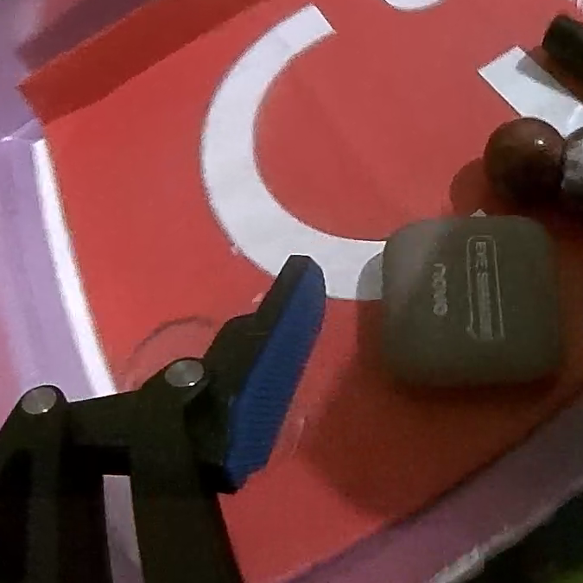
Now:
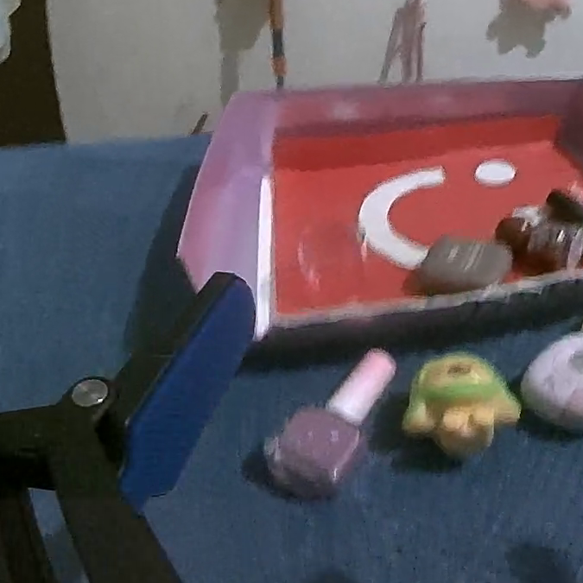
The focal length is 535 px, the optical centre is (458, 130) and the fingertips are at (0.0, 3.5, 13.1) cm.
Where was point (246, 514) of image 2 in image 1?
out of view
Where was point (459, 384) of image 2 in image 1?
out of view
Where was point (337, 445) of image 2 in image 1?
out of view
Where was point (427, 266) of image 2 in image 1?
[400, 331]
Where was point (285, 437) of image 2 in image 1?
out of view
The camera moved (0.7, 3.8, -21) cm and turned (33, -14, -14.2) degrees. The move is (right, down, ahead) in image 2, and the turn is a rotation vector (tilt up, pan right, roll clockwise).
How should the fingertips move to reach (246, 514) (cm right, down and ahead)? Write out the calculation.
Same point in image 1: out of view, so can't triangulate
Depth: about 15.6 cm
Right of the camera: about -8.3 cm
Down from the camera: about 15.0 cm
From the fingertips = (right, down, depth) - fingertips = (-8.3, 15.0, 15.6) - (0.0, 3.5, 13.1) = (-8.3, 11.5, 2.5) cm
Between the fingers? no
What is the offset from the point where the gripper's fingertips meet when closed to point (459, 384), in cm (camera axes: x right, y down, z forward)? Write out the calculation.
Same point in image 1: out of view, so can't triangulate
Depth: about 19.5 cm
Right of the camera: about 0.0 cm
Down from the camera: about 10.1 cm
From the fingertips = (right, down, depth) - fingertips = (0.0, 10.1, 19.5) - (0.0, 3.5, 13.1) = (0.0, 6.6, 6.4) cm
Between the fingers? no
